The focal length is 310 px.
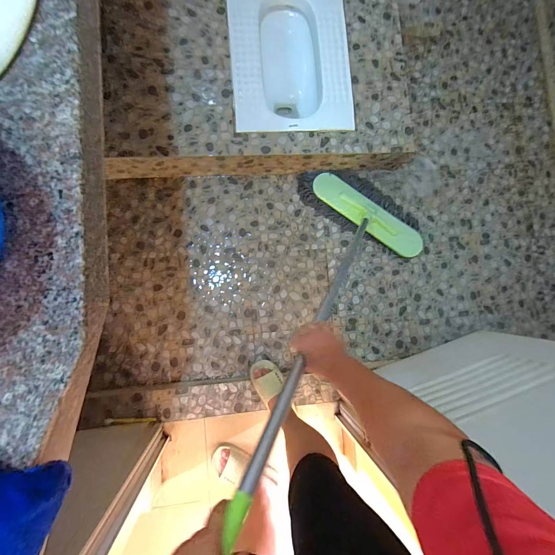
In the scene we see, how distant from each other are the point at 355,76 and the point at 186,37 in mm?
576

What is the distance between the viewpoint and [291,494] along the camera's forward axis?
0.649 meters

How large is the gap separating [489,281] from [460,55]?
3.087 ft

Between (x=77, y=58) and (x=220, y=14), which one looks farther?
(x=220, y=14)

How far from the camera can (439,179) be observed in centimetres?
122.7

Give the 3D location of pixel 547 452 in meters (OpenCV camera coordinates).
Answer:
(0.490, 0.317, 0.579)

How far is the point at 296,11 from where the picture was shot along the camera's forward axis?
102.5cm

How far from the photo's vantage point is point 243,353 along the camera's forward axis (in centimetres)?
108.8

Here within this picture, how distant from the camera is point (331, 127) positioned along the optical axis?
3.314 ft

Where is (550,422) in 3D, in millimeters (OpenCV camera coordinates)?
(526, 280, 612)

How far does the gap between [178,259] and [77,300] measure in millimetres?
711

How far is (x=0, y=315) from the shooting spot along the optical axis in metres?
0.351

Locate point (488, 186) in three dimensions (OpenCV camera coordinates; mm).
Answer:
(863, -375, 1260)

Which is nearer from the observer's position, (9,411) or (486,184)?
(9,411)

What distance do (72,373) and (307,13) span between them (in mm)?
1264

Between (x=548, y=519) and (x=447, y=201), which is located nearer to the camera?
(x=548, y=519)

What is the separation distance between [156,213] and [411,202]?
97.1 cm

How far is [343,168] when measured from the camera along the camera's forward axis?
1127 millimetres

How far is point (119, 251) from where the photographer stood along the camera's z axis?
103.2 cm

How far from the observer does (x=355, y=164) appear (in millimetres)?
1127

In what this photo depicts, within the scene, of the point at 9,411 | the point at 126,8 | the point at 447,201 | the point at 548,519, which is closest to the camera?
the point at 548,519

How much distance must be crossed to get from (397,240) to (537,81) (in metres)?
0.936

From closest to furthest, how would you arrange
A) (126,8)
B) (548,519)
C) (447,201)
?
(548,519), (126,8), (447,201)
